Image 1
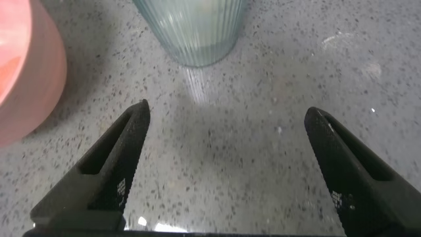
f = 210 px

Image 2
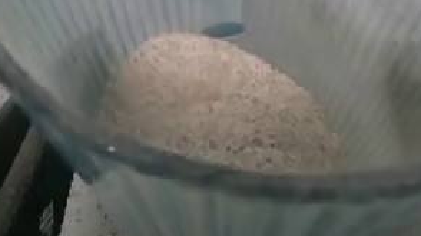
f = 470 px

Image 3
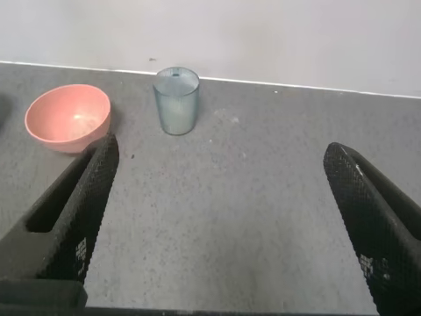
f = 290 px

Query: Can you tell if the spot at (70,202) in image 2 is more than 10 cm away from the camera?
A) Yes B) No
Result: A
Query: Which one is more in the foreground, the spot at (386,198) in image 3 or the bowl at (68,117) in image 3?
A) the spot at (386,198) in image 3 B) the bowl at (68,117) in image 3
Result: A
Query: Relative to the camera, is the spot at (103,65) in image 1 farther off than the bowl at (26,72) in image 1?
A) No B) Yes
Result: B
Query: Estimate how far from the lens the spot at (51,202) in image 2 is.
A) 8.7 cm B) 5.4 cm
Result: A
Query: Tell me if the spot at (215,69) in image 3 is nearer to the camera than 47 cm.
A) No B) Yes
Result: A
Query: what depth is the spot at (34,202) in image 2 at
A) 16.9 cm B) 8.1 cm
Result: B
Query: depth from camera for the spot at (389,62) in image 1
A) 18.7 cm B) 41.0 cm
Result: A
